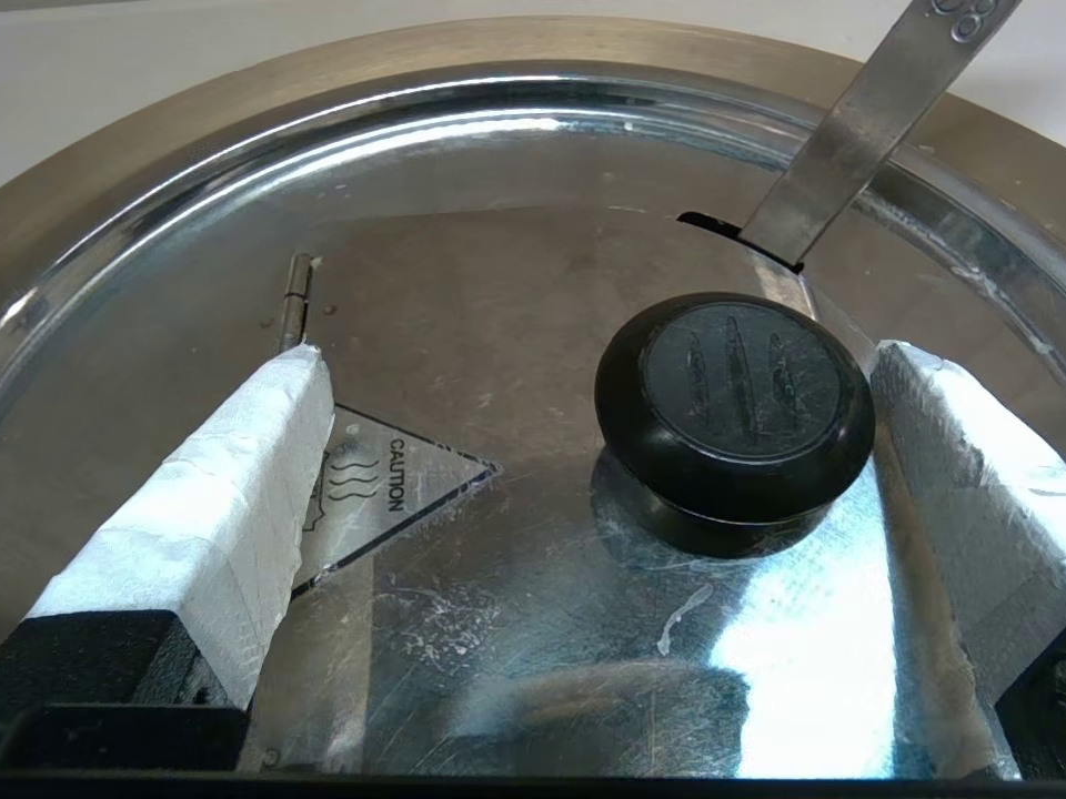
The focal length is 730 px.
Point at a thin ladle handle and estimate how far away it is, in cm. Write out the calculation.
Position in the image: (864, 122)
Opposite edges: (845, 91), (903, 139)
Apparent size = sqrt((903 - 845)^2 + (139 - 91)^2) = 75 px
Real size ≈ 1.5 cm
Distance = focal length * real size / apparent size = 730 * 1.5 / 75 = 14.6 cm
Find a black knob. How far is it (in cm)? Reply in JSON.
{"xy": [735, 415], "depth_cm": 10.8}
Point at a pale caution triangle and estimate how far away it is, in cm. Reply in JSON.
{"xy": [395, 494], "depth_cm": 12.5}
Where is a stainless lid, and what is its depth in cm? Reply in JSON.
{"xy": [518, 265], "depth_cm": 15.6}
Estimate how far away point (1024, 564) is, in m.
0.083
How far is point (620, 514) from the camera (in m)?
0.123
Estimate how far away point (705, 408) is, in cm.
10.8
